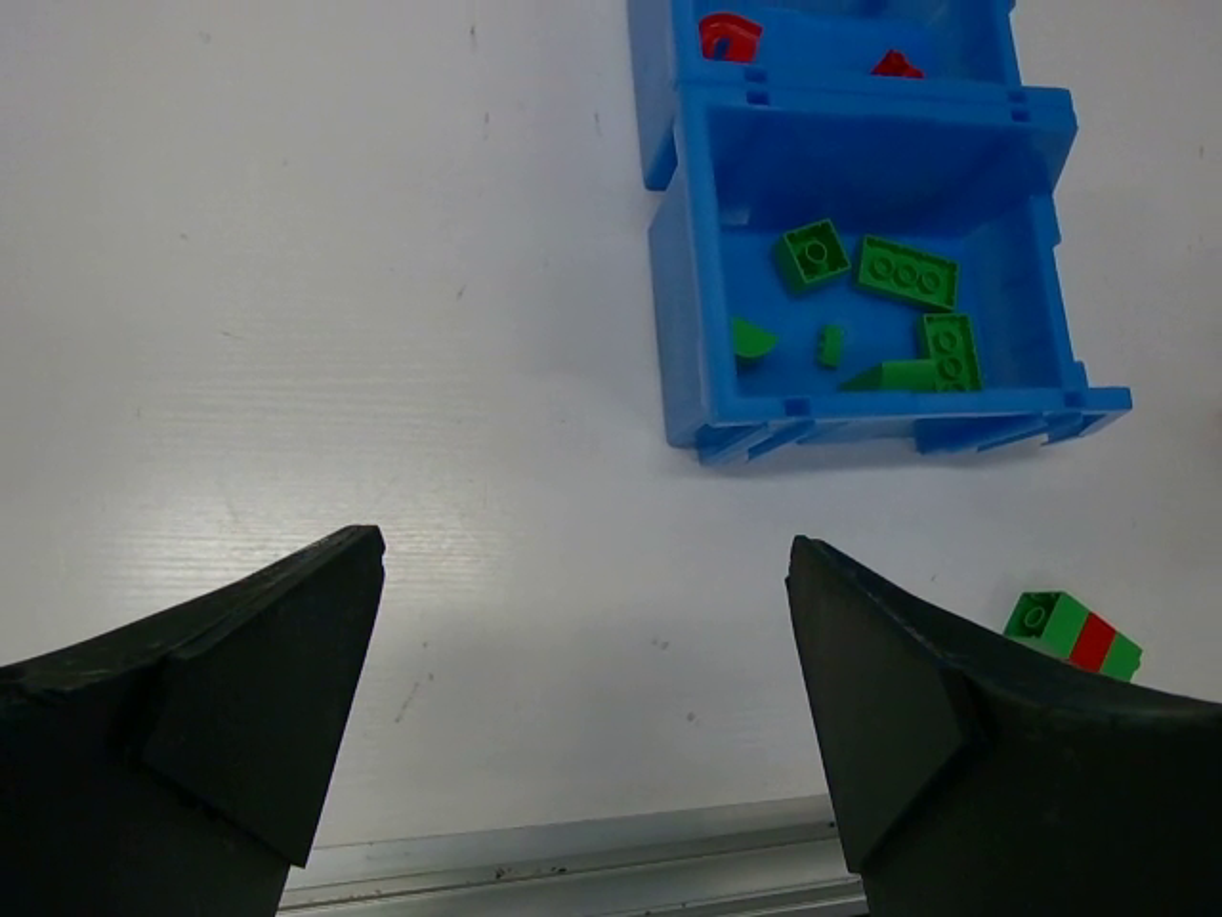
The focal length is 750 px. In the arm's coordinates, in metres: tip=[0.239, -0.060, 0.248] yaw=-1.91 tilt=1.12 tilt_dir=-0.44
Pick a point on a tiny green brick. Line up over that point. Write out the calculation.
Tiny green brick: pixel (898, 373)
Going straight down, the gripper lands at: (499, 603)
Gap right in the picture ≈ 0.196 m
Gap up in the picture ≈ 0.118 m
Picture right, in the arm's axes = (cos(yaw), sin(yaw)) = (cos(-1.91), sin(-1.91)) = (-0.333, -0.943)
Picture up, in the arm's axes = (-sin(yaw), cos(yaw)) = (0.943, -0.333)
Move = gap right × picture right + gap up × picture up = 0.196 × (-0.333, -0.943) + 0.118 × (0.943, -0.333) = (0.046, -0.224) m
Target = tip + move = (0.239, -0.060) + (0.046, -0.224) = (0.285, -0.284) m
Distance to move = √(0.046² + (-0.224)²) = 0.229 m
Already lined up (within 0.02 m)? 0.229 ≥ 0.02, so no
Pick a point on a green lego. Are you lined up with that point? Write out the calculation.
Green lego: pixel (923, 277)
Going straight down, the gripper lands at: (499, 603)
Gap right in the picture ≈ 0.239 m
Gap up in the picture ≈ 0.192 m
Picture right, in the arm's axes = (cos(yaw), sin(yaw)) = (cos(-1.91), sin(-1.91)) = (-0.333, -0.943)
Picture up, in the arm's axes = (-sin(yaw), cos(yaw)) = (0.943, -0.333)
Move = gap right × picture right + gap up × picture up = 0.239 × (-0.333, -0.943) + 0.192 × (0.943, -0.333) = (0.101, -0.289) m
Target = tip + move = (0.239, -0.060) + (0.101, -0.289) = (0.340, -0.349) m
Distance to move = √(0.101² + (-0.289)²) = 0.306 m
Lined up (within 0.02 m)? 0.306 ≥ 0.02, so no
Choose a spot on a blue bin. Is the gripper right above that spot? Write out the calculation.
Blue bin: pixel (951, 180)
Going straight down, the gripper lands at: (499, 603)
Gap right in the picture ≈ 0.226 m
Gap up in the picture ≈ 0.223 m
Picture right, in the arm's axes = (cos(yaw), sin(yaw)) = (cos(-1.91), sin(-1.91)) = (-0.333, -0.943)
Picture up, in the arm's axes = (-sin(yaw), cos(yaw)) = (0.943, -0.333)
Move = gap right × picture right + gap up × picture up = 0.226 × (-0.333, -0.943) + 0.223 × (0.943, -0.333) = (0.135, -0.287) m
Target = tip + move = (0.239, -0.060) + (0.135, -0.287) = (0.374, -0.347) m
Distance to move = √(0.135² + (-0.287)²) = 0.317 m
Lined up (within 0.02 m)? 0.317 ≥ 0.02, so no
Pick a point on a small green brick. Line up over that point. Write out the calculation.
Small green brick: pixel (948, 335)
Going straight down, the gripper lands at: (499, 603)
Gap right in the picture ≈ 0.255 m
Gap up in the picture ≈ 0.160 m
Picture right, in the arm's axes = (cos(yaw), sin(yaw)) = (cos(-1.91), sin(-1.91)) = (-0.333, -0.943)
Picture up, in the arm's axes = (-sin(yaw), cos(yaw)) = (0.943, -0.333)
Move = gap right × picture right + gap up × picture up = 0.255 × (-0.333, -0.943) + 0.160 × (0.943, -0.333) = (0.066, -0.294) m
Target = tip + move = (0.239, -0.060) + (0.066, -0.294) = (0.305, -0.354) m
Distance to move = √(0.066² + (-0.294)²) = 0.301 m
Already lined up (within 0.02 m)? 0.301 ≥ 0.02, so no
